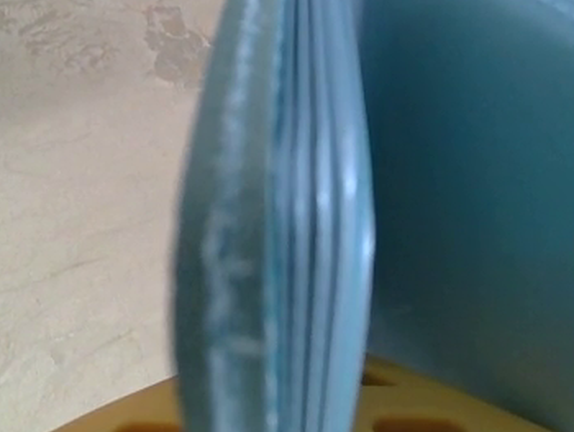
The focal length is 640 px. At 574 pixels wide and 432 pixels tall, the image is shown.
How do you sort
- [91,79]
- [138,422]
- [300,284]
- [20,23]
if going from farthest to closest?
[91,79], [20,23], [138,422], [300,284]

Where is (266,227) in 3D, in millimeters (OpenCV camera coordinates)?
(-1, 1, 47)

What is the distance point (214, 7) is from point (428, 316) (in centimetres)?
53.1

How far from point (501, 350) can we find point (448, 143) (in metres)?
0.024

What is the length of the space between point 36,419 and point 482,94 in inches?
11.23

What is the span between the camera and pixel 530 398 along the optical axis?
74mm

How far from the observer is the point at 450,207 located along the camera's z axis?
0.073 metres

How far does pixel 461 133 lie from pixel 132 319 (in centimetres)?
31.3

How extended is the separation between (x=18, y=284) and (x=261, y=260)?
0.300m

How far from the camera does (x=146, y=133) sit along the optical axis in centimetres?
42.8

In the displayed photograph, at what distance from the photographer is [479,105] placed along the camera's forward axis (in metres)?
0.067

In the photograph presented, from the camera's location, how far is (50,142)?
0.366 meters

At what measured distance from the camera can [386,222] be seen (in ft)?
0.263

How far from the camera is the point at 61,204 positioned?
354 millimetres

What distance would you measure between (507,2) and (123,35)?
433mm

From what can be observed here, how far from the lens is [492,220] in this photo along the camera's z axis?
70 millimetres

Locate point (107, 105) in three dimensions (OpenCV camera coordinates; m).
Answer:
(-0.118, -0.072, 0.412)

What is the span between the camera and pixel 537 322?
0.071m

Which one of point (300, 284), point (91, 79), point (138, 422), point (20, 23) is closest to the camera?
point (300, 284)

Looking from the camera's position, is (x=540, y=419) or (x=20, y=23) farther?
(x=20, y=23)

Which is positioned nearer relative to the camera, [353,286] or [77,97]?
[353,286]

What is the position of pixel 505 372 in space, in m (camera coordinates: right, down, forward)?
(0.025, 0.018, 0.075)

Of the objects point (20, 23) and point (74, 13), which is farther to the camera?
point (74, 13)
